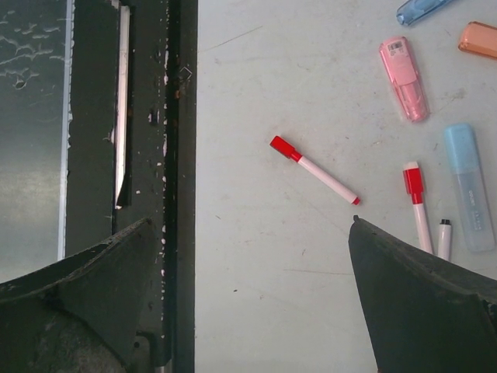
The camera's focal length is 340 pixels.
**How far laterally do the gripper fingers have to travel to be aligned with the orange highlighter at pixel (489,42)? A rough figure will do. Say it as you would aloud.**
nine inches right

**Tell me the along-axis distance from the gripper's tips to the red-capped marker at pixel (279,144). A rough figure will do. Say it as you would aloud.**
six inches

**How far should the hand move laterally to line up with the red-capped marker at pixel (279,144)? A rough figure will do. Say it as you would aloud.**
one inch right

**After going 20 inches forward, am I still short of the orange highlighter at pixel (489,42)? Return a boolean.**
false

